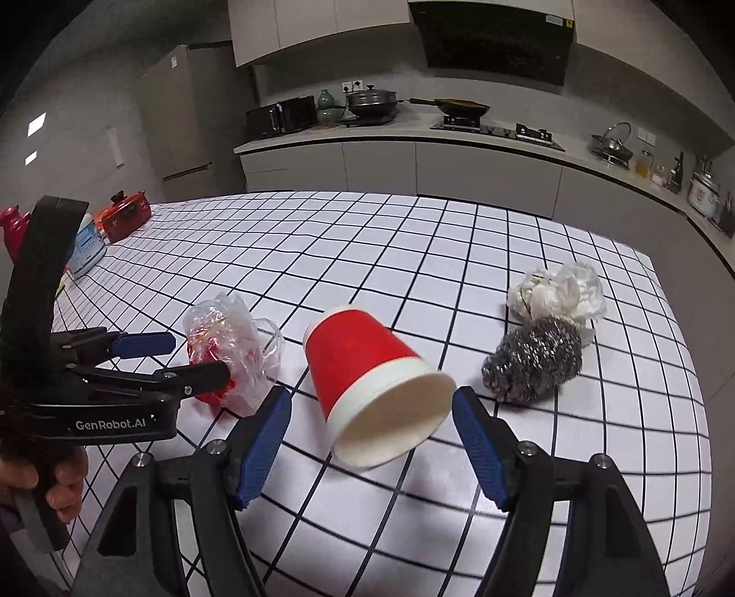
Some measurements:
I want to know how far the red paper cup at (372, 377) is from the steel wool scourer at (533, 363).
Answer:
Around 9.9 cm.
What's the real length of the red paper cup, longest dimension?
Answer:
I make the red paper cup about 9.1 cm.
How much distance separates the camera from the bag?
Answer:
Maybe 16.4 cm.
